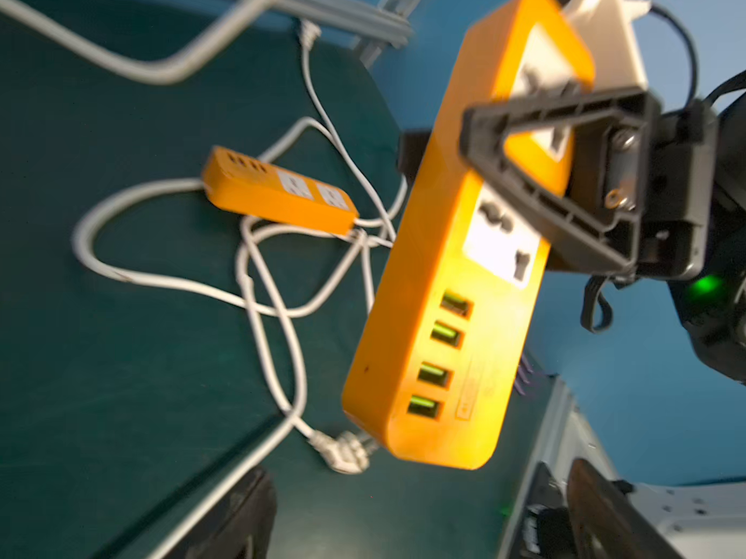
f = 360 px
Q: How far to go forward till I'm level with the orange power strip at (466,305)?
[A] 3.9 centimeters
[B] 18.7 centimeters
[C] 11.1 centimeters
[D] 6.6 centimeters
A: A
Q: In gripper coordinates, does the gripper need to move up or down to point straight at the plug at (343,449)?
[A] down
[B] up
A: A
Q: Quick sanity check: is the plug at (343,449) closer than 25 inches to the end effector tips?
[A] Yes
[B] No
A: A
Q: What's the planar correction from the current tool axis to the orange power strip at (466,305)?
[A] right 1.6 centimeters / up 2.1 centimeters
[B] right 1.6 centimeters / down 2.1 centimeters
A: A
